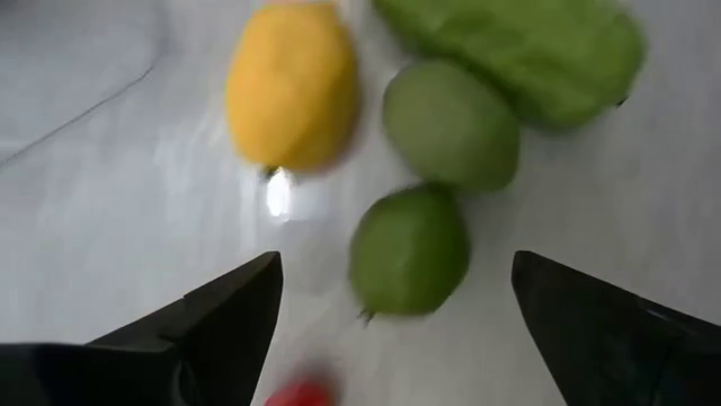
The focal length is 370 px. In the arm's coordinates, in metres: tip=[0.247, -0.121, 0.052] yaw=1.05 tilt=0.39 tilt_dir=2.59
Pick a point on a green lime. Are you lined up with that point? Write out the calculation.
Green lime: at (408, 248)
Going straight down, the gripper lands at: (389, 258)
Error right in the image ≈ 0.008 m
Error up in the image ≈ 0.004 m
Image right, in the arm's axes = (cos(yaw), sin(yaw)) = (cos(1.05), sin(1.05)) = (0.498, 0.867)
Image up, in the arm's axes = (-sin(yaw), cos(yaw)) = (-0.867, 0.498)
Move = error right × image right + error up × image up = 0.008 × (0.498, 0.867) + 0.004 × (-0.867, 0.498) = (0.001, 0.009) m
Goal = tip + move = (0.247, -0.121) + (0.001, 0.009) = (0.248, -0.112) m
Distance to move = √(0.001² + 0.009²) = 0.009 m
Lined up (within 0.02 m)? 0.009 < 0.02, so yes
